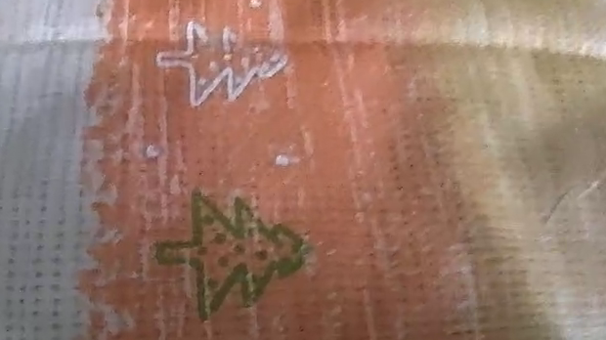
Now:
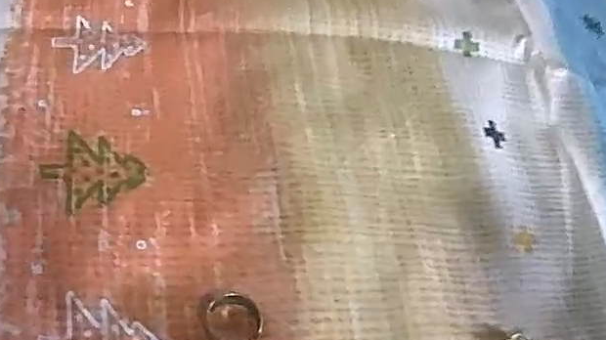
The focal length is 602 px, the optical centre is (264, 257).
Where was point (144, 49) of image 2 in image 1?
[283, 67]
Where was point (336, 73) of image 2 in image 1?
[527, 101]
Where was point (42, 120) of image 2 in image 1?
[154, 175]
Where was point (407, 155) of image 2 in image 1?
out of view
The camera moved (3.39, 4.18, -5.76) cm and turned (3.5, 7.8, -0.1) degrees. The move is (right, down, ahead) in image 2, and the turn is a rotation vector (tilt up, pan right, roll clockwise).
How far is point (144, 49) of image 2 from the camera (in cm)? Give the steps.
Match in image 1: (283, 67)
Lens distortion: too large to triangulate
Depth by eye ~ 25.5 cm
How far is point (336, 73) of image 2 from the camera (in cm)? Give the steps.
Match in image 1: (527, 101)
Lens distortion: too large to triangulate
Depth by eye ~ 27.4 cm
